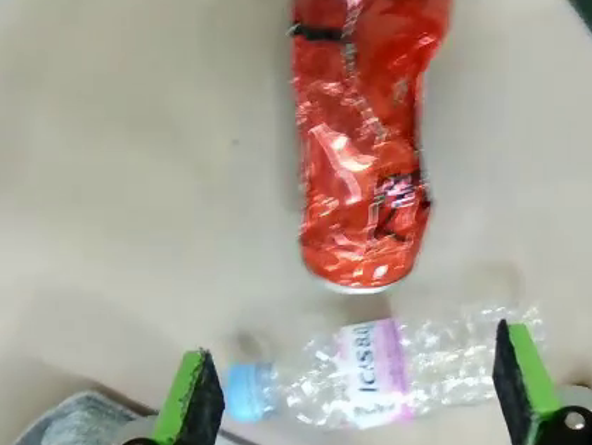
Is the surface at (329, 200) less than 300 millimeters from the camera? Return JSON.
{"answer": true}
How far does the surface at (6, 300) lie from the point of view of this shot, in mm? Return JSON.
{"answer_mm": 261}
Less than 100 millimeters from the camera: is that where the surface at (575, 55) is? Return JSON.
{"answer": false}
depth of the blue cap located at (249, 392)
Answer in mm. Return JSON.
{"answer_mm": 255}
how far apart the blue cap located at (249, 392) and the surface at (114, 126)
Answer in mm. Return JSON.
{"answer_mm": 148}
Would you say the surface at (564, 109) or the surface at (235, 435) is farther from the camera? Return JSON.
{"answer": "surface at (235, 435)"}
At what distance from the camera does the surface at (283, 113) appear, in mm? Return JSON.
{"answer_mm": 210}
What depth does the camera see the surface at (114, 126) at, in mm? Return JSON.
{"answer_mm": 209}
